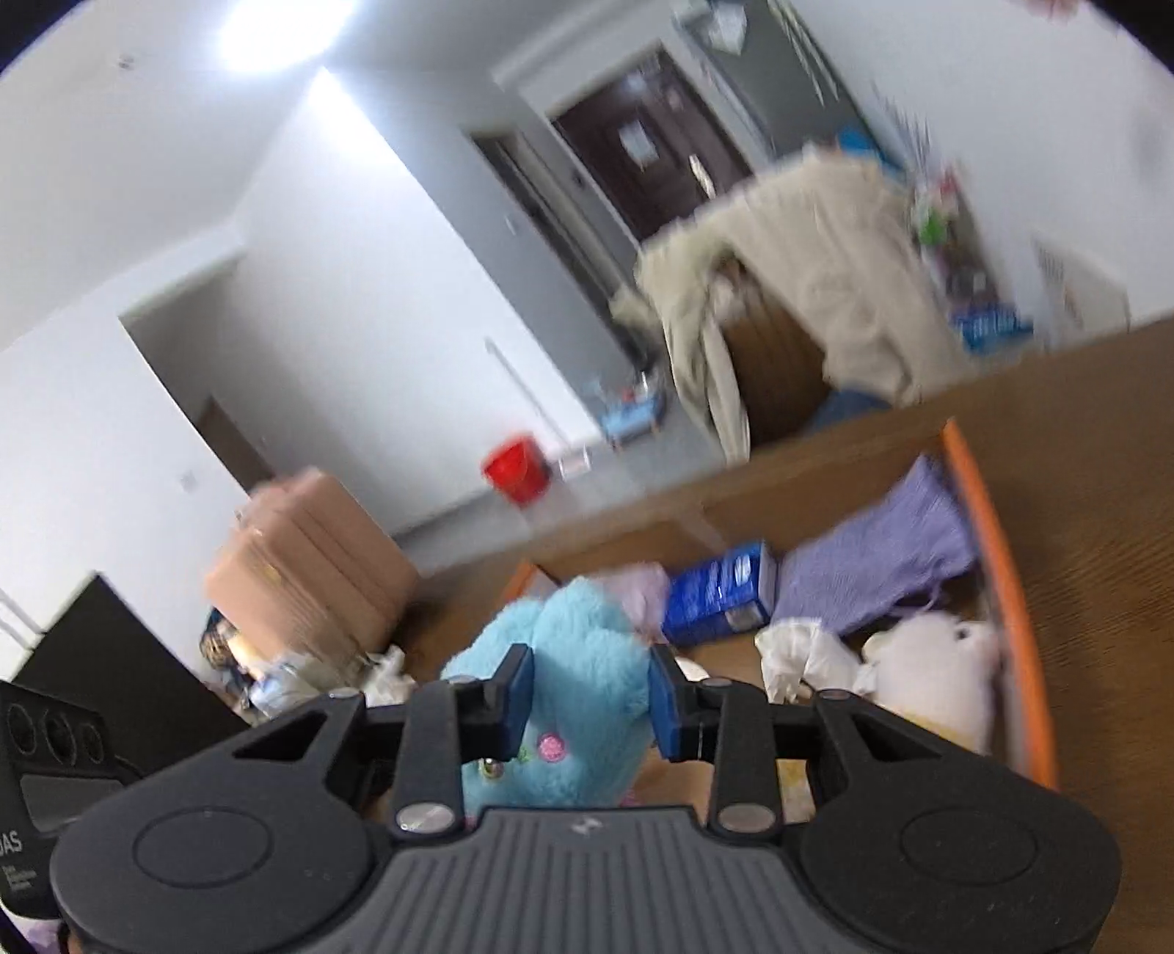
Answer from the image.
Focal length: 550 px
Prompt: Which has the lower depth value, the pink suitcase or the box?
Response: The box.

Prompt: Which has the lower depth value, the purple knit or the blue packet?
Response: The purple knit.

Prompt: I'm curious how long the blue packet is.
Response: 8.2 cm.

